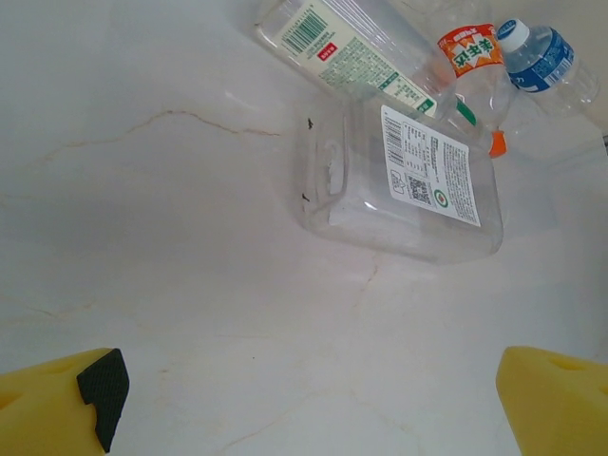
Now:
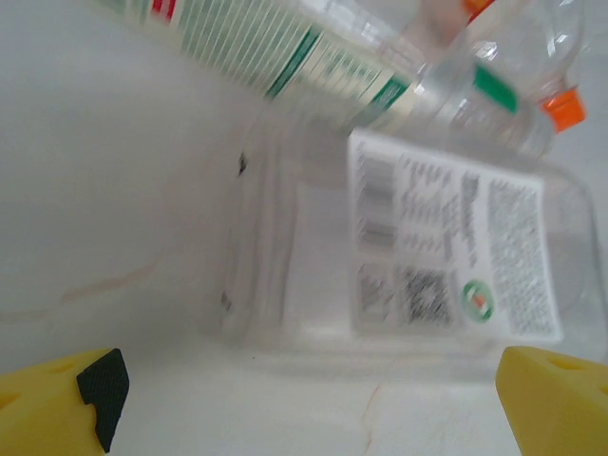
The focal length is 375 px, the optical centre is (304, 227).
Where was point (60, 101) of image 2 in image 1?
[255, 45]
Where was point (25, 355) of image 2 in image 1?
[228, 148]
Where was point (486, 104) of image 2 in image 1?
[458, 110]
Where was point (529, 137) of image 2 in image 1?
[476, 136]
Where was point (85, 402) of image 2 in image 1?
on the gripper
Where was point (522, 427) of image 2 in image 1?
on the gripper
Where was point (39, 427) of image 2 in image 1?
on the gripper
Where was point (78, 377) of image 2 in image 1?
on the gripper
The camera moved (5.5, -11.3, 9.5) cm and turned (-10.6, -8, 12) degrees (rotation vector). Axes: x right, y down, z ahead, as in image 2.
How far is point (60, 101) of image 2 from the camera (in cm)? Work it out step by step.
In image 1: (255, 45)
Lens distortion: small
Corrected for the turn = (255, 45) rotated by (10.6, 8, -12) degrees = (257, -35)
Parallax in x = 257 - 60 = 197 px
Pixels from centre = 257 - 304 = -47 px
Depth = (focal length * move right - pixels from centre * move ahead) / parallax = (375 * 5.5 - (-47) * 9.5) / 197 = (2062.5 - (-446.5)) / 197 = 2509 / 197 = 12.7 cm
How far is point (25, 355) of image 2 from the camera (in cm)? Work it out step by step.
In image 1: (228, 148)
Lens distortion: small
Corrected for the turn = (228, 148) rotated by (10.6, 8, -12) degrees = (256, 88)
Parallax in y = 88 - 355 = -267 px
Pixels from centre = 88 - 227 = -139 px
Depth = (focal length * move down - pixels from centre * move ahead) / parallax = (375 * (-11.3) - (-139) * 9.5) / (-267) = (-4237.5 - (-1320.5)) / (-267) = -2917 / (-267) = 10.9 cm
